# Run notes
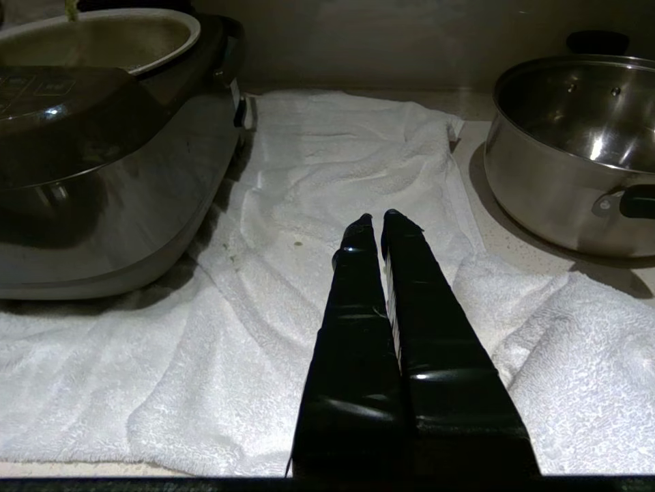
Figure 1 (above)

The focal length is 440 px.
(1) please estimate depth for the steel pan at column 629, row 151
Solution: It's about 47.9 cm away.
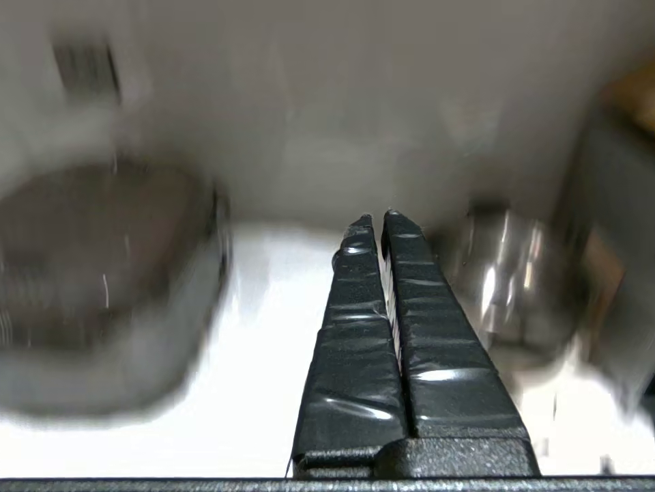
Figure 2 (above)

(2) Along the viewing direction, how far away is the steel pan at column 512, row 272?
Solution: Depth: 67.6 cm.
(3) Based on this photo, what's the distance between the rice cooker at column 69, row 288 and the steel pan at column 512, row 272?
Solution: Approximately 59.2 cm.
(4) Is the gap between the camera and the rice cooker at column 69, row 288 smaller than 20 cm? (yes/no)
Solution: no
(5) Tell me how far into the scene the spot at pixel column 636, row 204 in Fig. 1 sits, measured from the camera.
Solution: Maybe 30.2 cm.
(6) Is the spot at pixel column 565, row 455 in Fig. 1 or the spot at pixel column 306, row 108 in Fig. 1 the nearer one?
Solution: It's the spot at pixel column 565, row 455 in Fig. 1.
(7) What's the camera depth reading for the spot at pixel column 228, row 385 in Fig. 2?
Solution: Approximately 53.5 cm.
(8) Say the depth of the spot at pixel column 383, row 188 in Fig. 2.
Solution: Approximately 78.2 cm.
